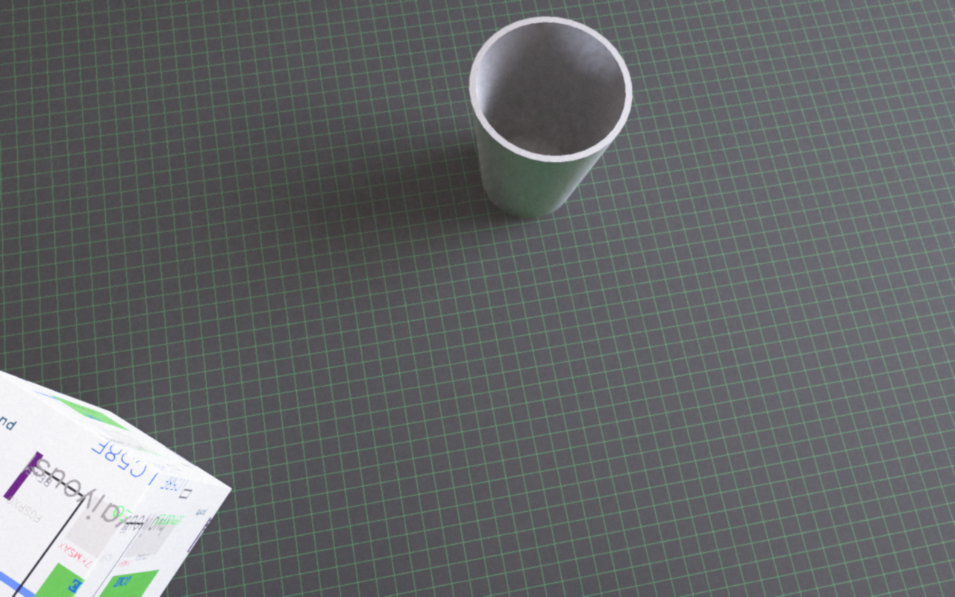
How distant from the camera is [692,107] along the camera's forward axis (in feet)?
1.601

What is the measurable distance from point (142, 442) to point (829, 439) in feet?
1.156

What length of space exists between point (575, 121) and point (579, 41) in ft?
0.182

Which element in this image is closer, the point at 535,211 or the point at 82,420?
the point at 82,420

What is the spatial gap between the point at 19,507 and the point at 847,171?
1.512 ft

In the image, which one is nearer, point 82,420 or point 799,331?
point 82,420

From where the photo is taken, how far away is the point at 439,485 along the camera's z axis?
0.417 meters

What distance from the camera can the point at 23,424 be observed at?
30.3 cm

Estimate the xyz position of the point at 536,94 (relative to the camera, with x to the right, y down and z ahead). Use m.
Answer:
(0.032, -0.112, 0.437)

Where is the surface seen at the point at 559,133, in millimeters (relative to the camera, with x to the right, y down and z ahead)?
(47, -95, 459)

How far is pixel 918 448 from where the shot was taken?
0.436 metres

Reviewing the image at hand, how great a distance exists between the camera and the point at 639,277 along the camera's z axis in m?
0.455

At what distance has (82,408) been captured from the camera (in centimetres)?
35.6

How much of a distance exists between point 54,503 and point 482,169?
0.258 m

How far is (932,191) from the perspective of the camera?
1.577ft

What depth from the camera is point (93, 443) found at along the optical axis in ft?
0.994

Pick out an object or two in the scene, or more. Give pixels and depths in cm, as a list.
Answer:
- cup (545, 110): 44.9 cm

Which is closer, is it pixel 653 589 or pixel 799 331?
pixel 653 589
